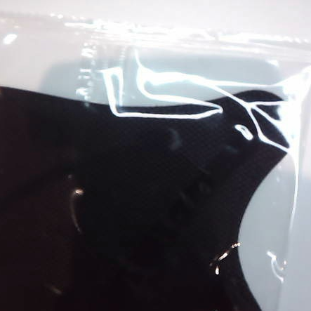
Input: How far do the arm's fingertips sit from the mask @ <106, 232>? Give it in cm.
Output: 1.8 centimeters
